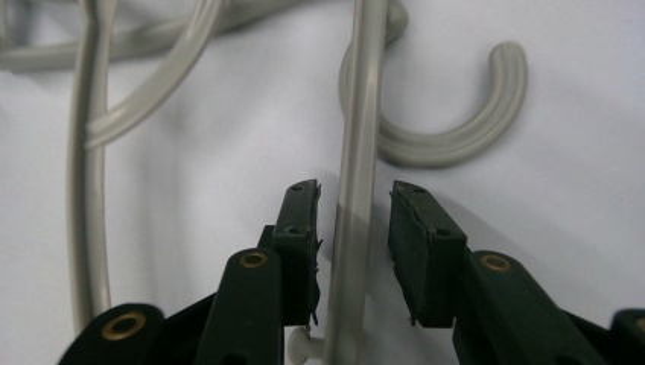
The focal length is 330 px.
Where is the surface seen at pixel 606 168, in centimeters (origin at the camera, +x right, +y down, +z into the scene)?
(9.6, -0.5, 11.0)

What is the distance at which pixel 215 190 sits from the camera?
0.126 metres

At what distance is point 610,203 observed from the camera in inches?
4.24

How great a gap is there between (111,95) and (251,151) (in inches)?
2.75

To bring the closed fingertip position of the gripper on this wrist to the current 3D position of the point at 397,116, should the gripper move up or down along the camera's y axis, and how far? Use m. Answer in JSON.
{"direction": "up", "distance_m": 0.031}

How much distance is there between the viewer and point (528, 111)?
0.118 meters

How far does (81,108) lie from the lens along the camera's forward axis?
0.137 metres

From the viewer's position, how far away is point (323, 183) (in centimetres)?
12.1

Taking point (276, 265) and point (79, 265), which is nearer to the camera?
point (276, 265)

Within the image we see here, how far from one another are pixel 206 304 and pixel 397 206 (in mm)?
52

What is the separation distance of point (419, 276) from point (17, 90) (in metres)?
0.186

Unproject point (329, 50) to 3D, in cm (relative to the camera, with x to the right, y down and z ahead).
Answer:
(0.3, -5.3, 13.3)

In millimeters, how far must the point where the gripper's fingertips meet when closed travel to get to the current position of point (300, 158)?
26

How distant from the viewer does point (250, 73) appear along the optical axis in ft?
0.442

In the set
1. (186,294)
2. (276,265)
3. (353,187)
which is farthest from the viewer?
(186,294)

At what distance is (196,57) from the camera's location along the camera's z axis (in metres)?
0.137

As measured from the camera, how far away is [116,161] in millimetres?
134

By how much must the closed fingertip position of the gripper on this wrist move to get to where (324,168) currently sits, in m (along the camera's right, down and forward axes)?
(-0.008, -0.012, 0.010)

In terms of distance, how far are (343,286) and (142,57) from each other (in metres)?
0.130

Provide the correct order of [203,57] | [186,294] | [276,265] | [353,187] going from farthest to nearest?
[203,57], [186,294], [353,187], [276,265]

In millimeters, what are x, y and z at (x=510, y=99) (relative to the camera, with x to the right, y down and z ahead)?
(67, -29, 116)

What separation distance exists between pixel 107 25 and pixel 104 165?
0.204ft

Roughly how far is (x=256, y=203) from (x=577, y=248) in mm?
109

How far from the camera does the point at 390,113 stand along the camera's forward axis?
0.124 m

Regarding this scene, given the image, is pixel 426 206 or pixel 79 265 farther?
pixel 79 265

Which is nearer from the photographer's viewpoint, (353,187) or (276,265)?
(276,265)

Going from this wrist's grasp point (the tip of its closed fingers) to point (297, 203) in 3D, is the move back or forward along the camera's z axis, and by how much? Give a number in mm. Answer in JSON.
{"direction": "back", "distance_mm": 29}
